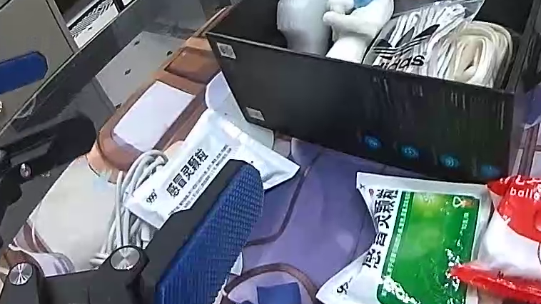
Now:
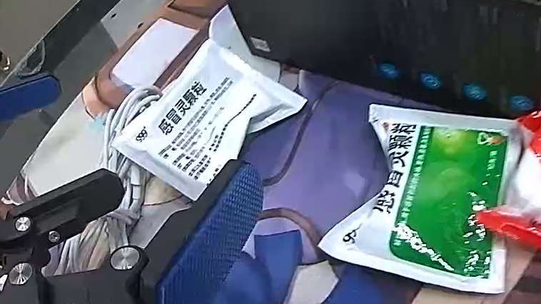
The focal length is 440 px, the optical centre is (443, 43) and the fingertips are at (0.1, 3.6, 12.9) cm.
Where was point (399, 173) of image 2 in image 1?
[383, 234]
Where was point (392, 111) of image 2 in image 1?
[377, 179]
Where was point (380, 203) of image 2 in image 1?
[368, 259]
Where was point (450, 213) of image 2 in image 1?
[429, 267]
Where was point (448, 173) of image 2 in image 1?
[427, 233]
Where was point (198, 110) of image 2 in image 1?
[202, 175]
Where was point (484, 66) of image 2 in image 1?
[456, 139]
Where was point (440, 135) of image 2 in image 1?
[419, 199]
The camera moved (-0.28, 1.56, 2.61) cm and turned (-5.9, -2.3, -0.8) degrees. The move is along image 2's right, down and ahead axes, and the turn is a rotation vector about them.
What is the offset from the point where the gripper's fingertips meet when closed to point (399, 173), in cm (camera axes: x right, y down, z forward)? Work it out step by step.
Match in image 1: (383, 234)
Lens distortion: too large to triangulate
Depth ≈ 16.8 cm
Right of the camera ≈ -1.8 cm
Down from the camera ≈ 5.1 cm
Offset = (right, down, depth) - fingertips = (-1.8, 5.1, 16.8) - (0.1, 3.6, 12.9) = (-1.9, 1.5, 3.9) cm
Would closing now pinch that exact spot? no
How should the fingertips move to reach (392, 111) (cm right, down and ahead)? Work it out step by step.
Match in image 1: (377, 179)
Lens distortion: too large to triangulate
Depth ≈ 19.9 cm
Right of the camera = (x - centre x) · depth / focal length = (392 - 443) · 19.9 / 440 = -2.3 cm
Down from the camera = (y - centre y) · depth / focal length = (111 - 43) · 19.9 / 440 = 3.1 cm
Offset = (right, down, depth) - fingertips = (-2.3, 3.1, 19.9) - (0.1, 3.6, 12.9) = (-2.4, -0.5, 7.0) cm
Would closing now pinch that exact spot? no
